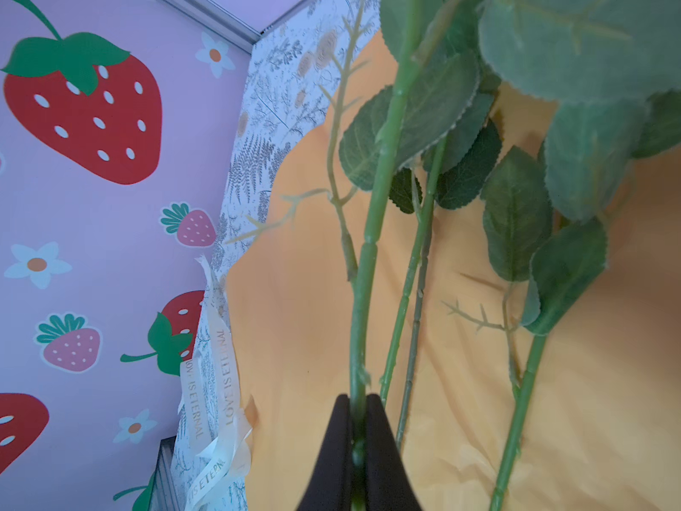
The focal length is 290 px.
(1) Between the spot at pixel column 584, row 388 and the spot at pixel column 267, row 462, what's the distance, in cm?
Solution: The distance from the spot at pixel column 584, row 388 to the spot at pixel column 267, row 462 is 29.3 centimeters.
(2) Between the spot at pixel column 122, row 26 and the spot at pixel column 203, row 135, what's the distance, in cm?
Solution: The distance from the spot at pixel column 122, row 26 to the spot at pixel column 203, row 135 is 16.1 centimeters.
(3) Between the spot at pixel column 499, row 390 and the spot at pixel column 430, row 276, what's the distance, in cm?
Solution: The distance from the spot at pixel column 499, row 390 to the spot at pixel column 430, row 276 is 6.9 centimeters.
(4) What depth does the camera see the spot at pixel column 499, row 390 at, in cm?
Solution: The distance between the lens and the spot at pixel column 499, row 390 is 14.2 centimeters.
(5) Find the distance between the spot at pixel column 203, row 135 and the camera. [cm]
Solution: In this image, the depth of the spot at pixel column 203, row 135 is roughly 52.1 centimeters.
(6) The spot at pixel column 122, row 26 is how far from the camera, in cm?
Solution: The spot at pixel column 122, row 26 sits 43.1 centimeters from the camera.
